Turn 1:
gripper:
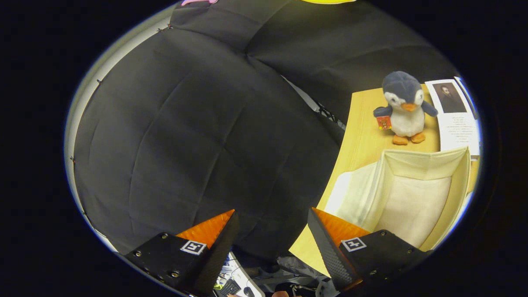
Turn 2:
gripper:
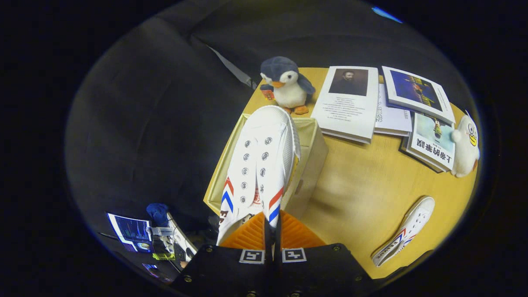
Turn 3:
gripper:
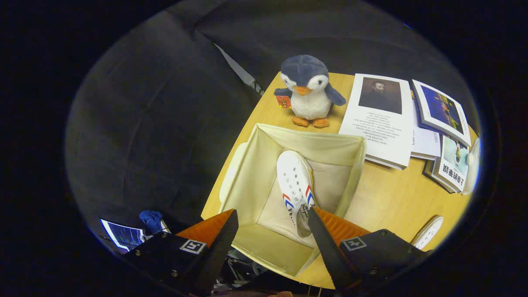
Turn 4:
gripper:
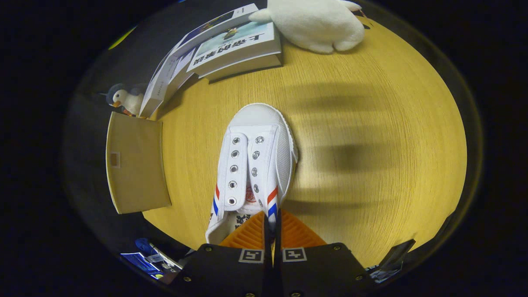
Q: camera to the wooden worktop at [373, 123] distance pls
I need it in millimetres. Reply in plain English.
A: Depth: 152 mm.
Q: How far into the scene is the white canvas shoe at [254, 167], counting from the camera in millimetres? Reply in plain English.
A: Maybe 139 mm.
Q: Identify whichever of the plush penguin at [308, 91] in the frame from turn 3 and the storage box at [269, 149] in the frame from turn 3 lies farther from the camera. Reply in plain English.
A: The storage box is further.
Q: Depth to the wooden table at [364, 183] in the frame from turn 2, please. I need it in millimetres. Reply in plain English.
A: 274 mm, roughly.
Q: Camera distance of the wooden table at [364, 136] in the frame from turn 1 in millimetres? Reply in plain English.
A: I'd estimate 381 mm.
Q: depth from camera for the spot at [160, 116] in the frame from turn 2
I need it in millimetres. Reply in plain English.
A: About 639 mm from the camera.
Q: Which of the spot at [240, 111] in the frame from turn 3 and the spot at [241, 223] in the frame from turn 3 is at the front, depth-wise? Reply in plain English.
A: The nearer one is the spot at [241, 223] in the frame from turn 3.
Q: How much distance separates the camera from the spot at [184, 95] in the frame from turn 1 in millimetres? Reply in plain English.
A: I'd say 499 mm.
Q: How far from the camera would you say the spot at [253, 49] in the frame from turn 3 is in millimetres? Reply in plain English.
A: It's 532 mm away.
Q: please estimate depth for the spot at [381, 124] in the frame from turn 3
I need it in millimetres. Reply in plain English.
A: I'd estimate 215 mm.
